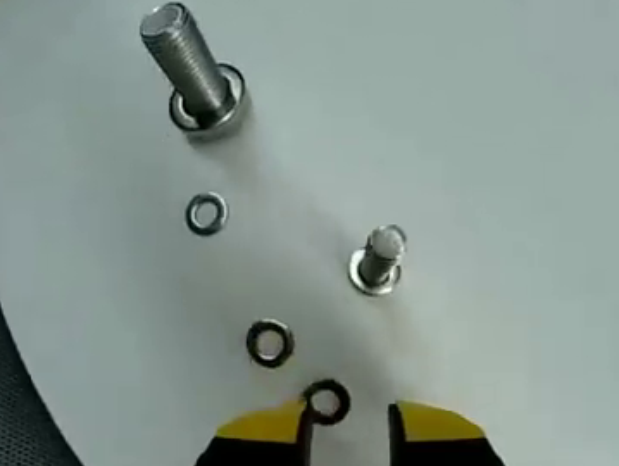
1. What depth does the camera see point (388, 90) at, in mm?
160 millimetres or so.
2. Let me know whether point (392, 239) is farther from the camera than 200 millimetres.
no
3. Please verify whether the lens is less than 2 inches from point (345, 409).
no
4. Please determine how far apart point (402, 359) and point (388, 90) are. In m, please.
0.120 metres or so.
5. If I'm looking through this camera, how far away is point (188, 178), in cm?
The camera is 16.0 centimetres from point (188, 178).
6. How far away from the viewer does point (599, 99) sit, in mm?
I'd estimate 150 millimetres.
